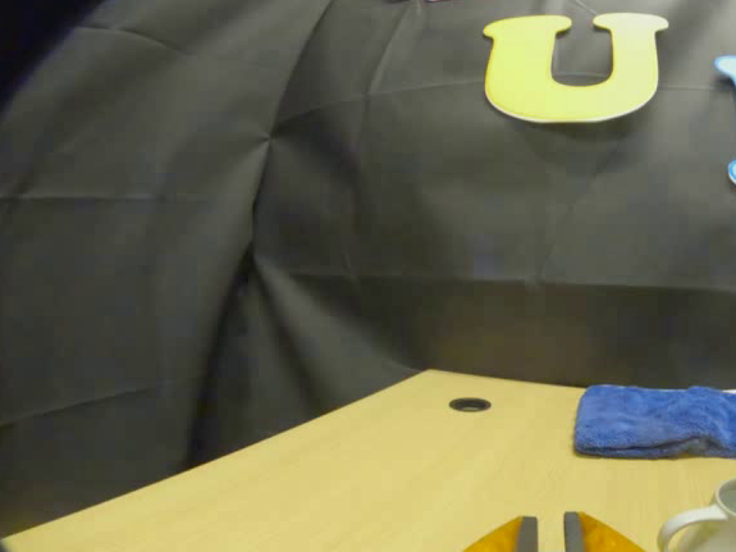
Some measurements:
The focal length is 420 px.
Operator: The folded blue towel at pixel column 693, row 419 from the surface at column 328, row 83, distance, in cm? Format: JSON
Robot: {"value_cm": 97.3}
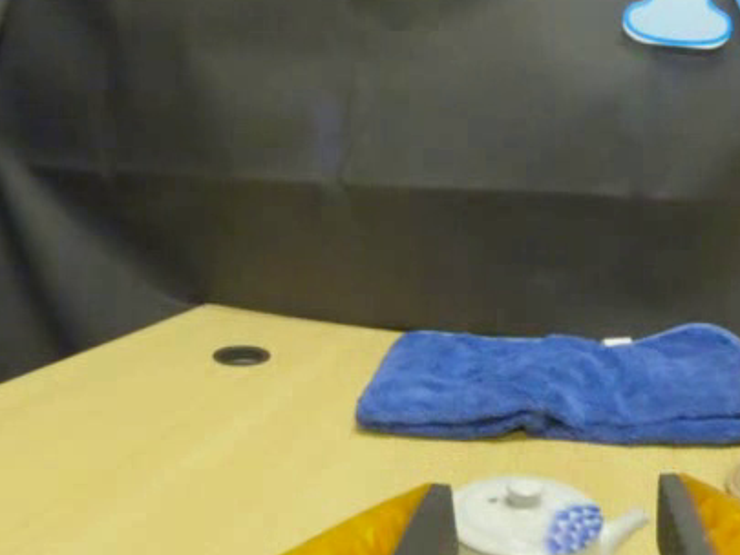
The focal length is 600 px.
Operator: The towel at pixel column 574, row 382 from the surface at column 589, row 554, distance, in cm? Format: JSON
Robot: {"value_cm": 25.7}
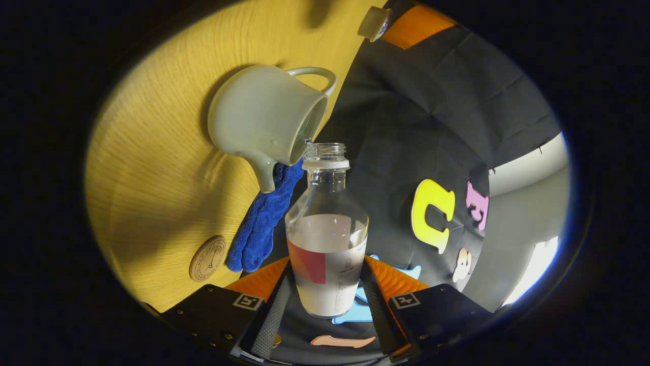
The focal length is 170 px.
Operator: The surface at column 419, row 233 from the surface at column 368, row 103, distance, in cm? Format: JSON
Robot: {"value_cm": 60.8}
